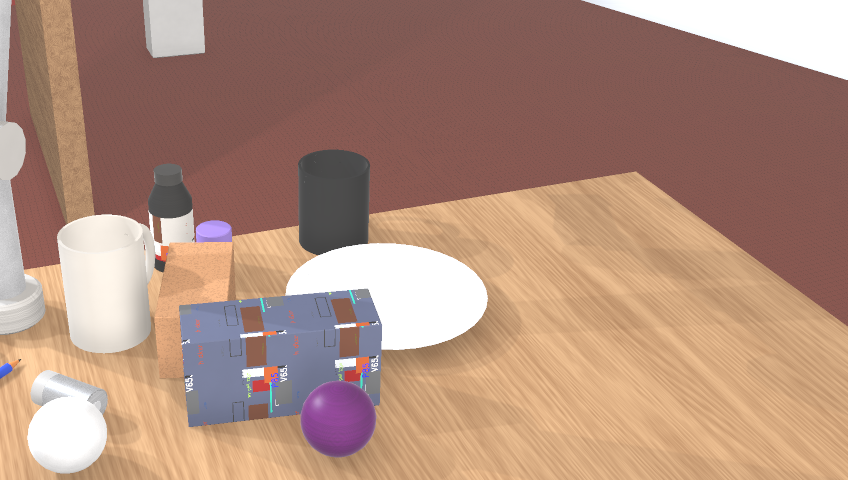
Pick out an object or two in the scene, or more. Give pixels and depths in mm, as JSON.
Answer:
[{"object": "box", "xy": [276, 353], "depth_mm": 977}]

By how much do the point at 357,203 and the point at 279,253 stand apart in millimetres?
111

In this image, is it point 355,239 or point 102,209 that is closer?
point 355,239

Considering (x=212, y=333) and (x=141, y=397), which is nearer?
(x=212, y=333)

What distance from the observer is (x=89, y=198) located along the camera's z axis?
108.18 inches

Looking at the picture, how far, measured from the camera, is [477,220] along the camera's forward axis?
1.374m

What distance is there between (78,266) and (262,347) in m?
0.211

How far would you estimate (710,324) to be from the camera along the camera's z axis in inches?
46.70

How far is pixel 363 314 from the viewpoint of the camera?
1.003 metres

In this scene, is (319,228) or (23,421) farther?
(319,228)

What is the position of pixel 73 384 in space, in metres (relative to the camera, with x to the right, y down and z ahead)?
(-0.317, 0.131, 0.988)

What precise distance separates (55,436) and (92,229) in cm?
27.1

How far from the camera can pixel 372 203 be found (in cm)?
300.6

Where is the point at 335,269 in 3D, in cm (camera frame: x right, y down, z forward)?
(-9.9, 3.3, 122.8)

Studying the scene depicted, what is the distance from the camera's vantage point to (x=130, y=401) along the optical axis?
1.023 m

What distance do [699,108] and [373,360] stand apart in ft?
9.723

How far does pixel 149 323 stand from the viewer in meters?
1.120

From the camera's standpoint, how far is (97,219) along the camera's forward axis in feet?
3.612
